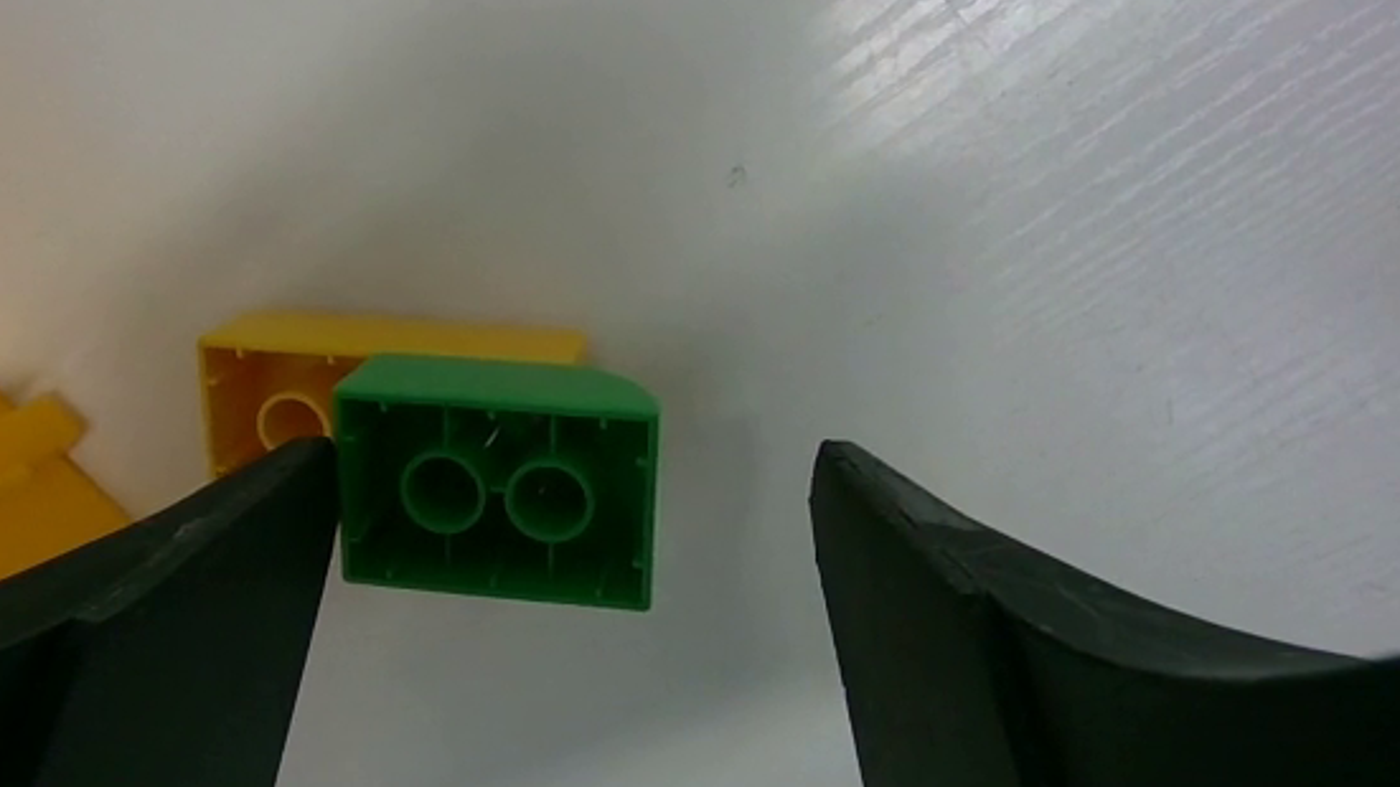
> Grasp planning: width of the blocky green lego seen at (496, 476) (centimeters)? Tell me briefly.
Side to side, the width of the blocky green lego seen at (496, 476) is about 4.5cm.
> Depth of the blocky green lego seen at (496, 476) from the viewer (centimeters)? Tell me briefly.
In this image, the depth of the blocky green lego seen at (496, 476) is roughly 14.3cm.
